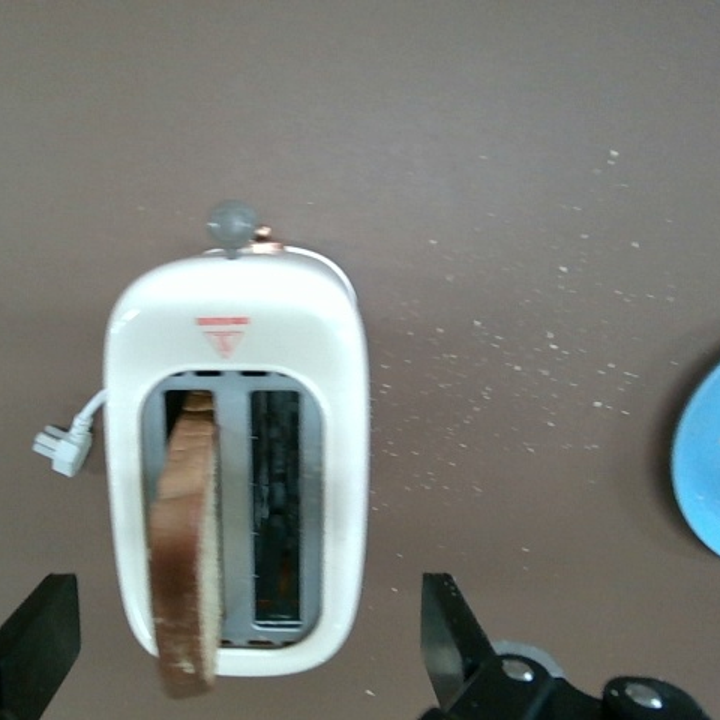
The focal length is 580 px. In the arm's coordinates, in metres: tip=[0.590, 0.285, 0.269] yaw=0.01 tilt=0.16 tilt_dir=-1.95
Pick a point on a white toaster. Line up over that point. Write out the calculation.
White toaster: pixel (141, 389)
Spot straight below the gripper: (283, 431)
Gap right in the picture ≈ -0.065 m
Gap up in the picture ≈ 0.026 m
Picture right, in the arm's axes = (cos(yaw), sin(yaw)) = (cos(0.01), sin(0.01)) = (1.000, 0.010)
Picture up, in the arm's axes = (-sin(yaw), cos(yaw)) = (-0.010, 1.000)
Move = gap right × picture right + gap up × picture up = -0.065 × (1.000, 0.010) + 0.026 × (-0.010, 1.000) = (-0.065, 0.025) m
Goal = tip + move = (0.590, 0.285) + (-0.065, 0.025) = (0.525, 0.310) m
Length of the move = √((-0.065)² + 0.025²) = 0.070 m
Lined up before moving (within 0.02 m)? 0.070 ≥ 0.02, so no
